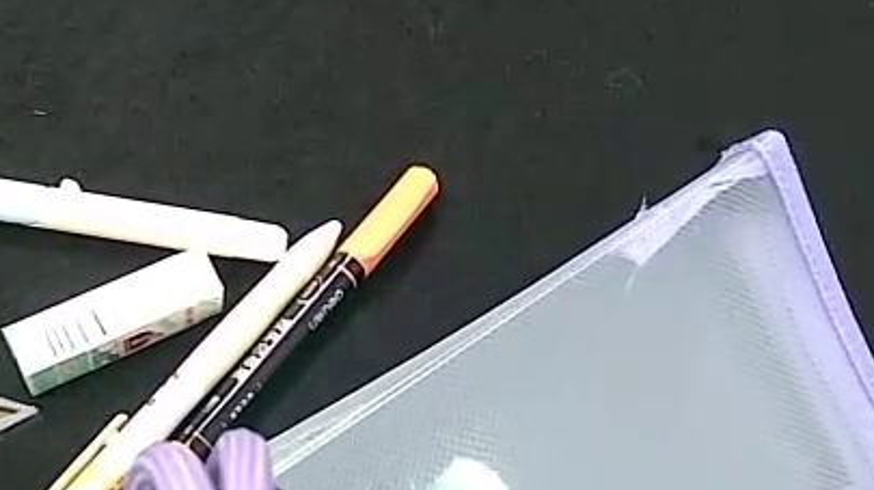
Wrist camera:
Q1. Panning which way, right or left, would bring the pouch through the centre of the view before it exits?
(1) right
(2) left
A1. (1) right

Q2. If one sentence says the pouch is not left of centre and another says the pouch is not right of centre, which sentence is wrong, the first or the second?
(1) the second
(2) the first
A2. (1) the second

